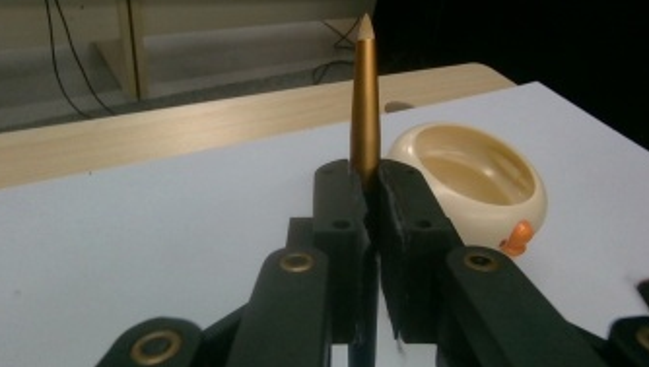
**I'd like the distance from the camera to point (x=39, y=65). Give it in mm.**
The camera is 1483mm from point (x=39, y=65).

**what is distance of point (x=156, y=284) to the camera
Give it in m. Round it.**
Depth: 0.27m.

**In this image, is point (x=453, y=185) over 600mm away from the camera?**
no

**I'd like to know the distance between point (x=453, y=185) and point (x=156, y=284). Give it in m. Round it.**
Around 0.21m.

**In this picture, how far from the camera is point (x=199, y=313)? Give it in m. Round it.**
Close to 0.26m.

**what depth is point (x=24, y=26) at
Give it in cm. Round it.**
About 114cm from the camera.

